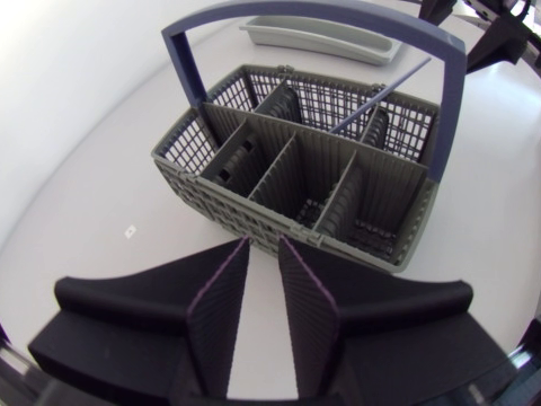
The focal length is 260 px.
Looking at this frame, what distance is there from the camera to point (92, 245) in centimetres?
32.3

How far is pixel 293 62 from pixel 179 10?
40.5cm

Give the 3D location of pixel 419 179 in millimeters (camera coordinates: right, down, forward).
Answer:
(103, -14, 155)

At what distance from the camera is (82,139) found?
0.503m

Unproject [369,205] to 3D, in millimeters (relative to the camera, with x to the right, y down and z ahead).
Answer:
(85, 3, 209)

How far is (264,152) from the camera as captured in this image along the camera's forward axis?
9.37 inches

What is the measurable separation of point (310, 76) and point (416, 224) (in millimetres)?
176

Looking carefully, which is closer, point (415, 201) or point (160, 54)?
point (415, 201)

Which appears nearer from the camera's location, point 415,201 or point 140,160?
point 415,201

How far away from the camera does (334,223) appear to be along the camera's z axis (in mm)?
164

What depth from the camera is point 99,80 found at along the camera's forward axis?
18.59 inches

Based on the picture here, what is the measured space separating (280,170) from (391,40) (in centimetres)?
42.2

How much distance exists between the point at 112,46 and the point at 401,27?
25.80 inches

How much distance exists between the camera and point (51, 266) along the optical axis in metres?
0.319

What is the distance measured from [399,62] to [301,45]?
0.674 feet

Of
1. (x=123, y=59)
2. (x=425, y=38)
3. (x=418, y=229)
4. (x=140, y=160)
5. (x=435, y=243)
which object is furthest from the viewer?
(x=123, y=59)

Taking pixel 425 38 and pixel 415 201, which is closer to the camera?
pixel 425 38

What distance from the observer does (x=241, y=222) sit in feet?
0.635

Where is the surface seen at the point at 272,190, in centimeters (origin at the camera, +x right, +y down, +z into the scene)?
(0.1, -1.0, 19.4)

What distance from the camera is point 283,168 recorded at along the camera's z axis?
195 millimetres

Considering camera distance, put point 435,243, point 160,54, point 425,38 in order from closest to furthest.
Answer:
point 425,38 → point 435,243 → point 160,54

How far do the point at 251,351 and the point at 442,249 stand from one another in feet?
0.714

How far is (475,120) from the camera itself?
0.953ft
